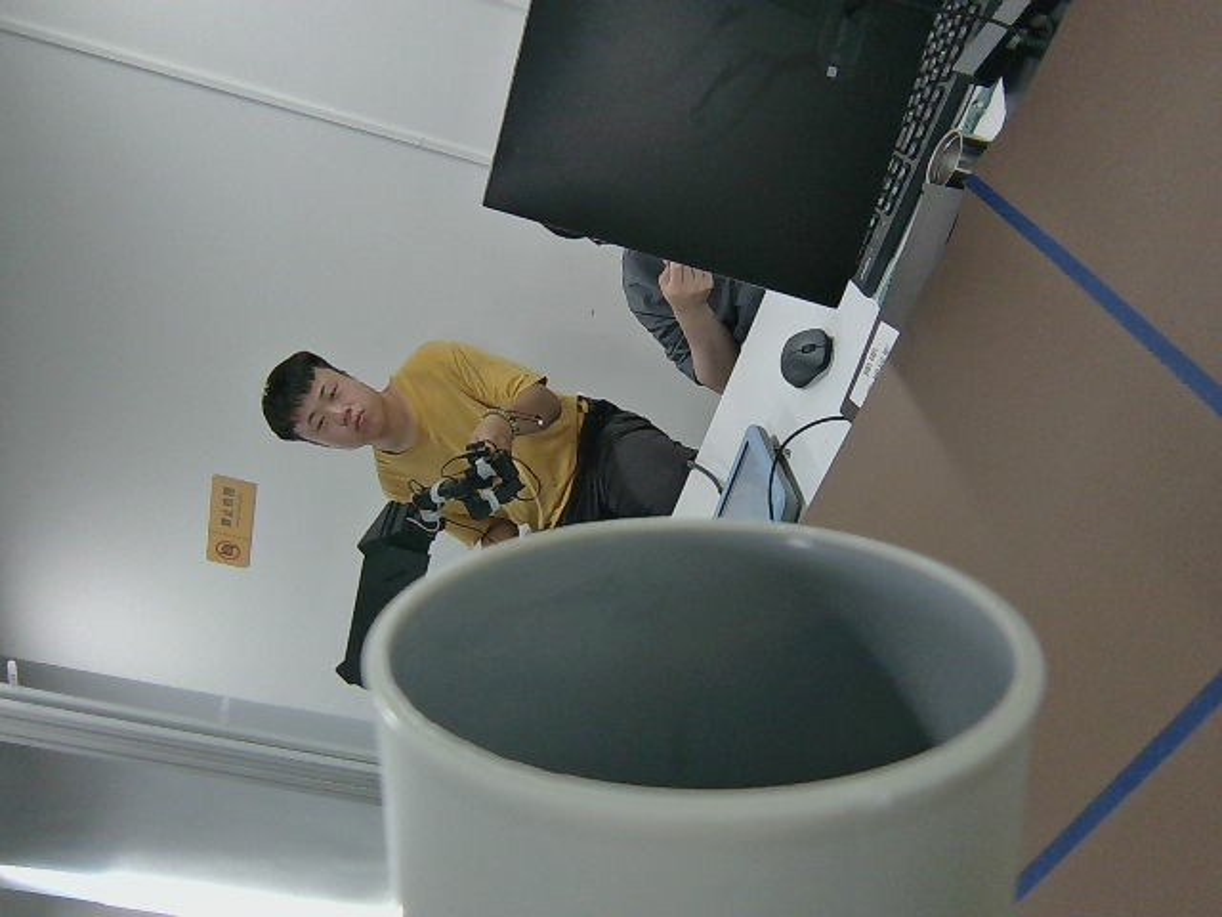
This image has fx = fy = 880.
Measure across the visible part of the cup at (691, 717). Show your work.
Real size ≈ 7.2 cm
Opposite edges: (379, 717), (1032, 717)
Size in the image = 1032 - 379 = 653 px
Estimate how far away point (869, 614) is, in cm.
13.4
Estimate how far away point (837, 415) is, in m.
1.054
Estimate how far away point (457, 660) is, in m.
0.129
